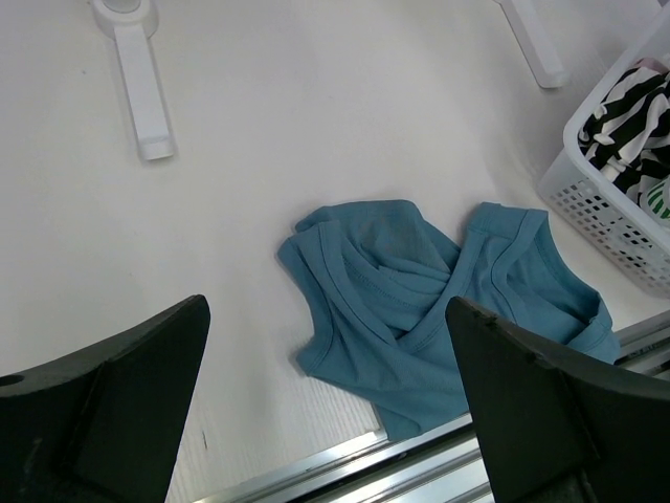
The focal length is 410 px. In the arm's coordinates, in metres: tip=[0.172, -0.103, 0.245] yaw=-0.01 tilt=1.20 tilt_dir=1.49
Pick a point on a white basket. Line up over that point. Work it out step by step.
White basket: at (622, 231)
Going straight down, the gripper lands at: (281, 358)
Gap right in the image: about 0.339 m
Gap up in the image: about 0.131 m
Image right, in the arm's axes = (cos(yaw), sin(yaw)) = (cos(-0.01), sin(-0.01)) = (1.000, -0.010)
Image up, in the arm's axes = (-sin(yaw), cos(yaw)) = (0.010, 1.000)
Move = gap right * image right + gap up * image up = 0.339 * (1.000, -0.010) + 0.131 * (0.010, 1.000) = (0.340, 0.128) m
Goal = tip + move = (0.172, -0.103) + (0.340, 0.128) = (0.512, 0.025) m
Distance to move = sqrt(0.340^2 + 0.128^2) = 0.363 m
Already lined up (within 0.02 m)? 0.363 >= 0.02, so no
